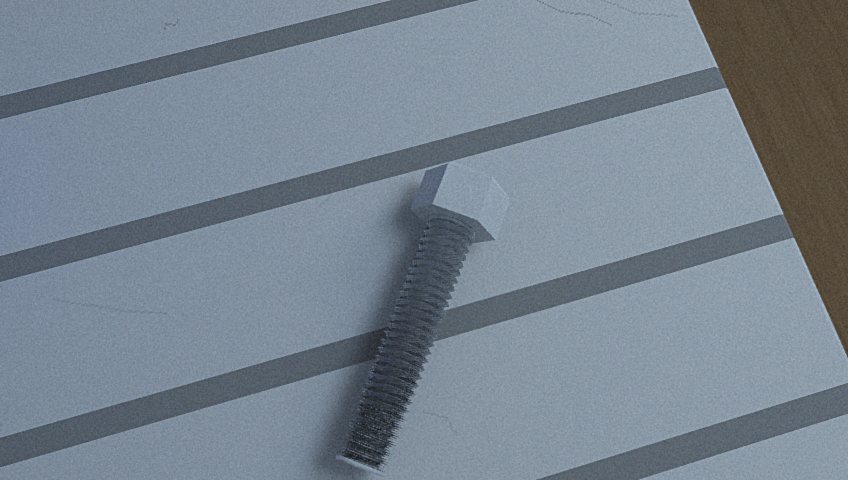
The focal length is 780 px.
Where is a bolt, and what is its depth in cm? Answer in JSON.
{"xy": [451, 225], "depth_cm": 24.2}
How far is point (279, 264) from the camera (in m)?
0.256
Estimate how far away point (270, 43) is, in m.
0.280
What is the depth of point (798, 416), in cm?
24.4
